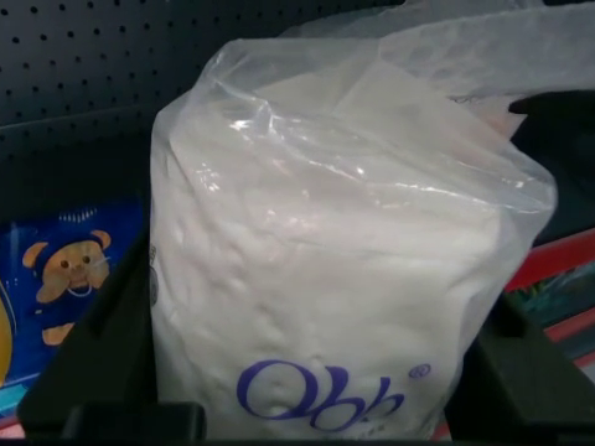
Question: What's the depth of the spot at pixel <279, 26> in this frame?
A. 0.469 m B. 0.303 m
Answer: A

Question: How far is the spot at pixel <25, 25> to the spot at pixel <96, 71>?
A. 0.072 m B. 0.126 m
Answer: A

Question: Which of the two, the spot at pixel <96, 71> or the spot at pixel <103, 263>, is further from the camera?
A. the spot at pixel <103, 263> B. the spot at pixel <96, 71>
Answer: B

Question: Which one is more in the foreground, the spot at pixel <1, 398> or the spot at pixel <6, 88>?
A. the spot at pixel <6, 88> B. the spot at pixel <1, 398>
Answer: B

Question: Looking at this photo, what's the depth of the spot at pixel <56, 83>?
A. 0.248 m B. 0.153 m C. 0.404 m
Answer: C

Question: From this vantage point, how far off is the spot at pixel <25, 25>?
A. 0.610 m B. 1.039 m C. 0.358 m
Answer: C

